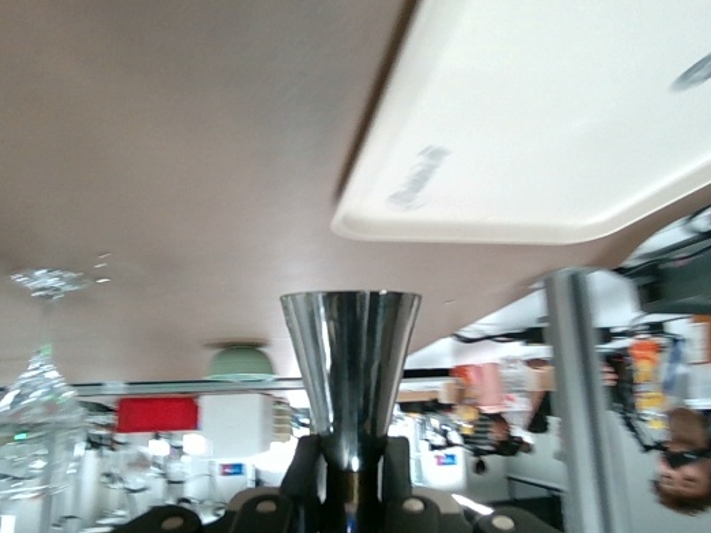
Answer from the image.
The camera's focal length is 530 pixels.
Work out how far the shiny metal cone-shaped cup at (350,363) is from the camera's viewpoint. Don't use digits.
One hundred thirty-six millimetres.

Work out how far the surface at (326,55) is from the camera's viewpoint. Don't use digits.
Two hundred twenty millimetres.

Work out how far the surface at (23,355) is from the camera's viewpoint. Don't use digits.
Nine hundred ninety-six millimetres.

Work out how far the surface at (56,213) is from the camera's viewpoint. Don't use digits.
Three hundred sixty-nine millimetres.

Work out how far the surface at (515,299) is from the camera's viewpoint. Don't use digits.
Six hundred eighty-four millimetres.

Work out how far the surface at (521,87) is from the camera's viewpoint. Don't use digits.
Two hundred thirty-nine millimetres.

